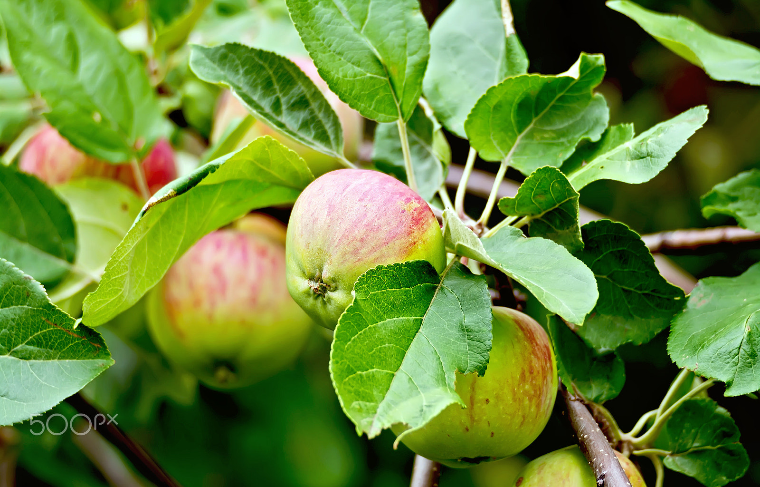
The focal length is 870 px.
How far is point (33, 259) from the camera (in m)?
0.329
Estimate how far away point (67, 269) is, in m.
0.337
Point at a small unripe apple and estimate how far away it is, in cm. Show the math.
Pixel: (230, 308)
Edge pixels: (214, 386), (246, 217)
Apparent span = sqrt((246 - 214)**2 + (386 - 217)**2) = 172 px
Real span ~ 6.8 cm
Distance from the camera = focal length * real span / apparent span = 870 * 6.8 / 172 = 34.4 cm
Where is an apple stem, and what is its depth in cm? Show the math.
Pixel: (667, 416)
Edge pixels: (634, 447), (712, 379)
Apparent span = sqrt((712 - 634)**2 + (447 - 379)**2) = 103 px
Real span ~ 3.4 cm
Distance from the camera = focal length * real span / apparent span = 870 * 3.4 / 103 = 28.7 cm
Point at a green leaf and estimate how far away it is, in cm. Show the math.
Pixel: (194, 219)
Edge pixels: (85, 301), (290, 150)
Apparent span = sqrt((290 - 85)**2 + (301 - 150)**2) = 255 px
Real span ~ 8.0 cm
Distance from the camera = focal length * real span / apparent span = 870 * 8.0 / 255 = 27.3 cm
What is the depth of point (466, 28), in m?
0.326
